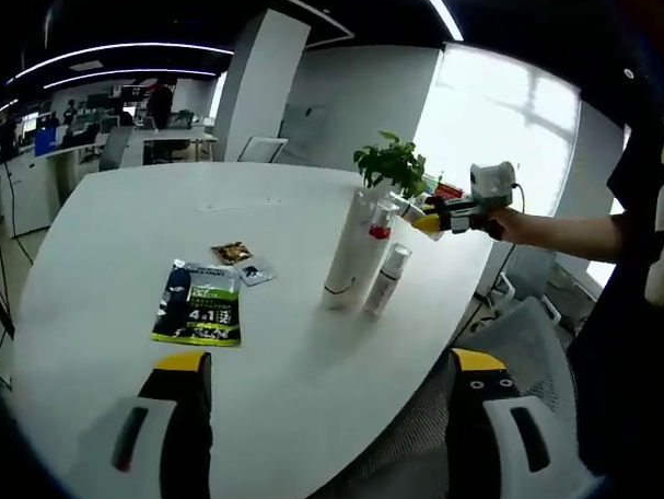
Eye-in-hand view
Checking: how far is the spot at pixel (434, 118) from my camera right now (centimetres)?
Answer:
about 216.2 centimetres
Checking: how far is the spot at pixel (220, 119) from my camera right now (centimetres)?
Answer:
about 246.0 centimetres
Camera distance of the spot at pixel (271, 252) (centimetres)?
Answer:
about 44.7 centimetres
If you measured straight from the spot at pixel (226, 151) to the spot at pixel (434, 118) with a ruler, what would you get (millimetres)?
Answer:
about 2527 millimetres
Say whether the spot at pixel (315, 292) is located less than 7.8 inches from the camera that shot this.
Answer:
no
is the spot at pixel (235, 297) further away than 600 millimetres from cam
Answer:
no
